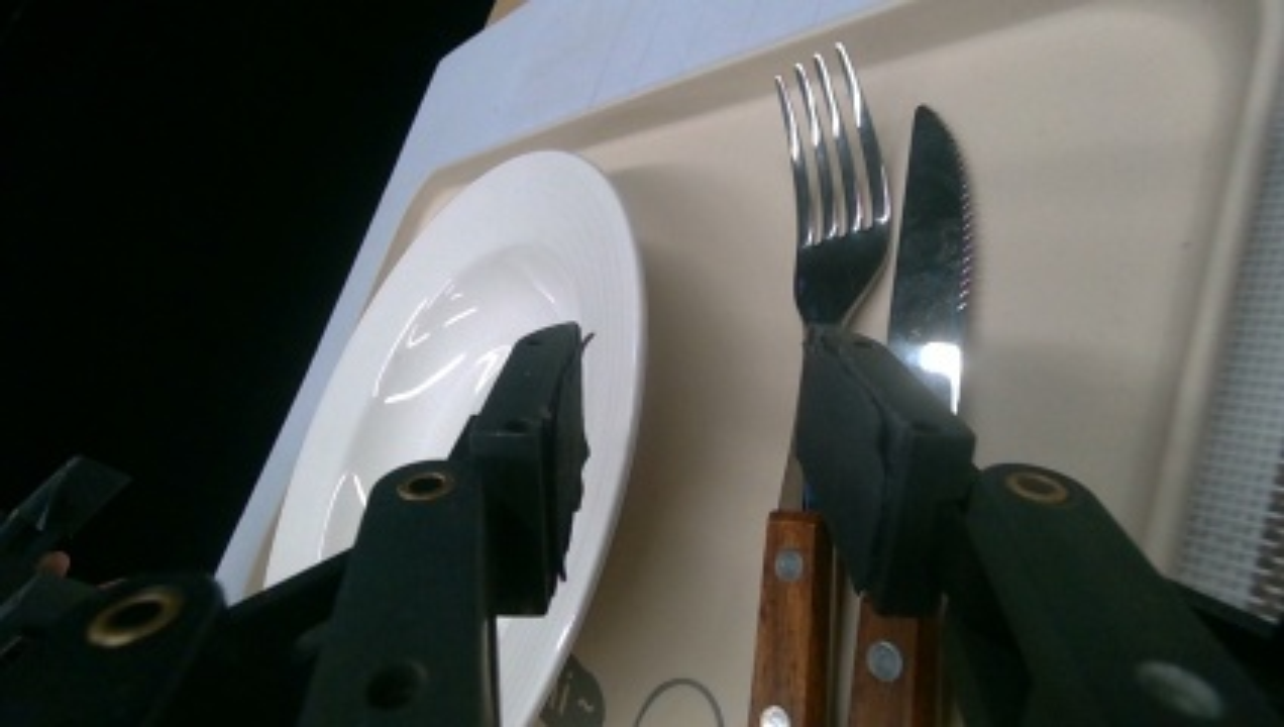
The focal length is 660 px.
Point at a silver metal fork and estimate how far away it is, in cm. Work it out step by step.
Location: (843, 216)
Edges: (794, 187), (885, 179)
Size in pixels = sqrt((885 - 794)^2 + (187 - 179)^2) = 91 px
Actual size: about 2.2 cm
Depth = focal length * actual size / size in pixels = 660 * 2.2 / 91 = 16.0 cm
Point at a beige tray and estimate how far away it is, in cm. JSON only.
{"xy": [1097, 98], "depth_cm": 11.9}
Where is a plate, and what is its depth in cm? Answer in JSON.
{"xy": [519, 265], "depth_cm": 22.4}
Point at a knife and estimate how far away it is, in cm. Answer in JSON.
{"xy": [897, 640], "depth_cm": 10.3}
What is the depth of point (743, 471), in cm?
14.9
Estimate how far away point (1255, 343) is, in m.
0.093
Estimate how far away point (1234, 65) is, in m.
0.102
